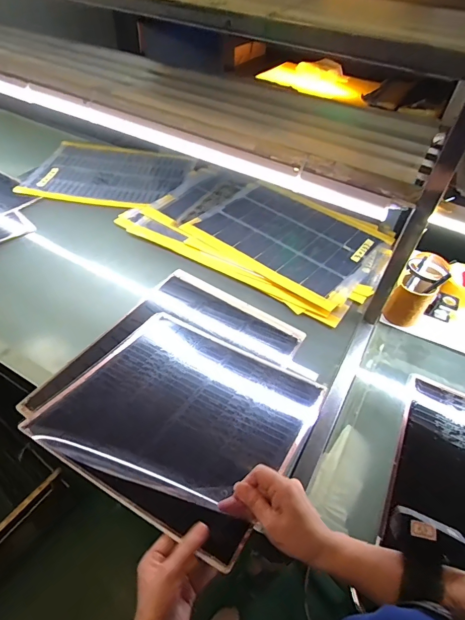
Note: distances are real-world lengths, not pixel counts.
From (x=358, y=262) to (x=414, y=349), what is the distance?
0.283 metres

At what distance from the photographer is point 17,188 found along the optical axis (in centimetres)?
114.2

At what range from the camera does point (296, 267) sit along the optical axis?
0.946m

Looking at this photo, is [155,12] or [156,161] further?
[156,161]

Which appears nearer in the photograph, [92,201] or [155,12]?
[155,12]

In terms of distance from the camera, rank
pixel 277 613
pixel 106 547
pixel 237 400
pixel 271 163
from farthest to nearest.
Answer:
pixel 106 547 > pixel 277 613 > pixel 271 163 > pixel 237 400

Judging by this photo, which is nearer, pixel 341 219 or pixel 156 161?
pixel 341 219

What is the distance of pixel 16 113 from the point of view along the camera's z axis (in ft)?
5.575

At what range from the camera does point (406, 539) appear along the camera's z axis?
39.7cm

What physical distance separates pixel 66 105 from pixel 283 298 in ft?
2.293

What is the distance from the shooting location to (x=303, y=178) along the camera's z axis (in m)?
0.707

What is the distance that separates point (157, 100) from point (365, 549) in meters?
0.946

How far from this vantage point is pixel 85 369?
2.324ft

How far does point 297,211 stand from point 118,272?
62.8 cm

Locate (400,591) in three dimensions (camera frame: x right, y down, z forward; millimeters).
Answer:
(164, 276, 365)

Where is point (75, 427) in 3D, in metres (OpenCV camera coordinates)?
(-0.241, 0.181, 0.572)

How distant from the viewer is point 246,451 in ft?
1.862

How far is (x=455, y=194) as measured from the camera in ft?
2.153

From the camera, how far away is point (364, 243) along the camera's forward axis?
41.02 inches

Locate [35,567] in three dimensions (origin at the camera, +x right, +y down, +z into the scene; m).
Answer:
(-0.600, 0.783, 1.130)

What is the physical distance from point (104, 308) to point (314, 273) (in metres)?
0.521

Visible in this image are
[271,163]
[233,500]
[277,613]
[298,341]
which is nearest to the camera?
[233,500]

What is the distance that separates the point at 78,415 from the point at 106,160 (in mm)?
1035
